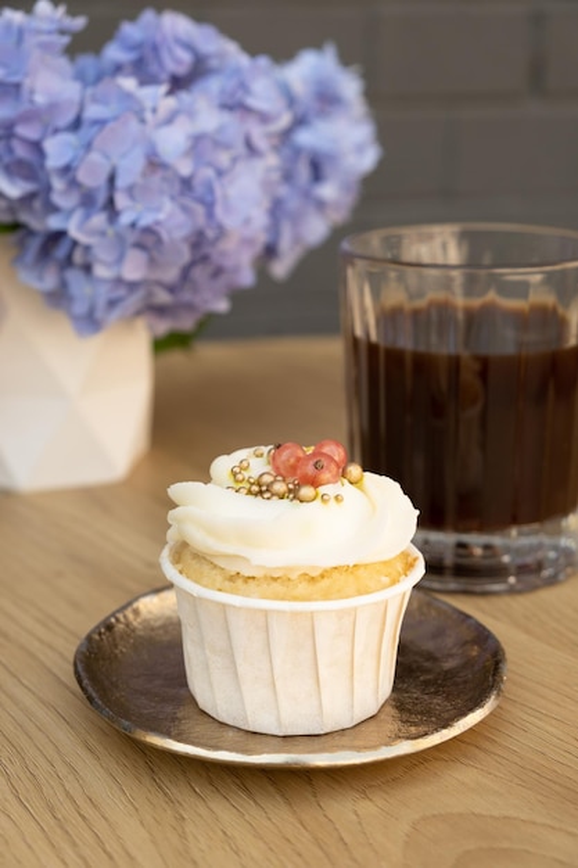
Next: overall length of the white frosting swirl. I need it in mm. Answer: 66 mm.
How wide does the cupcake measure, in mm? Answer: 67 mm.
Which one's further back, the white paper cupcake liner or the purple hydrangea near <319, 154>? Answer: The purple hydrangea.
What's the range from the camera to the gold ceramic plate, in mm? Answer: 507 mm.
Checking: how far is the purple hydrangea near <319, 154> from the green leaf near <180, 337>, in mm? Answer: 101 mm.
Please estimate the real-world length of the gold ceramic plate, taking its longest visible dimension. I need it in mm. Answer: 117 mm.
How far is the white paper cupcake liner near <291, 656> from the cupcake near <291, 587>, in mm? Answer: 20 mm.
